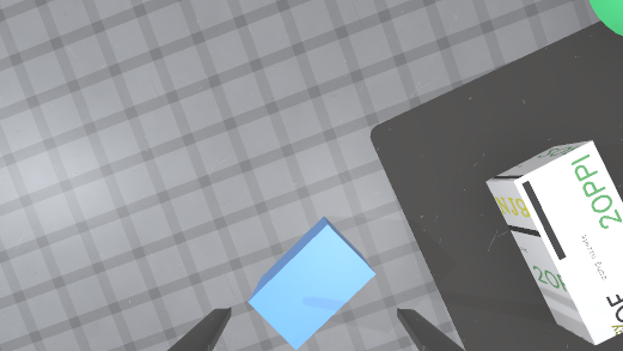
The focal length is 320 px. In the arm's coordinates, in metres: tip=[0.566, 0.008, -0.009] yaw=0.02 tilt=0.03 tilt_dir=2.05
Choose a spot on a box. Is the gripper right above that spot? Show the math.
Box: pixel (580, 242)
Going straight down, the gripper lands at: (313, 291)
Error right in the image ≈ 0.168 m
Error up in the image ≈ 0.026 m
Image right, in the arm's axes = (cos(yaw), sin(yaw)) = (cos(0.02), sin(0.02)) = (1.000, 0.020)
Image up, in the arm's axes = (-sin(yaw), cos(yaw)) = (-0.020, 1.000)
Move = error right × image right + error up × image up = 0.168 × (1.000, 0.020) + 0.026 × (-0.020, 1.000) = (0.167, 0.029) m
Target = tip + move = (0.566, 0.008) + (0.167, 0.029) = (0.733, 0.037) m
Length of the move = √(0.167² + 0.029²) = 0.169 m
Lined up (within 0.02 m)? 0.169 ≥ 0.02, so no
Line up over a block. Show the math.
Block: pixel (310, 283)
Going straight down, the gripper lands at: (313, 291)
Error right in the image ≈ -0.002 m
Error up in the image ≈ 0.005 m
Image right, in the arm's axes = (cos(yaw), sin(yaw)) = (cos(0.02), sin(0.02)) = (1.000, 0.020)
Image up, in the arm's axes = (-sin(yaw), cos(yaw)) = (-0.020, 1.000)
Move = error right × image right + error up × image up = -0.002 × (1.000, 0.020) + 0.005 × (-0.020, 1.000) = (-0.002, 0.005) m
Target = tip + move = (0.566, 0.008) + (-0.002, 0.005) = (0.564, 0.013) m
Length of the move = √((-0.002)² + 0.005²) = 0.005 m
Lined up before the move (within 0.02 m)? 0.005 < 0.02, so yes
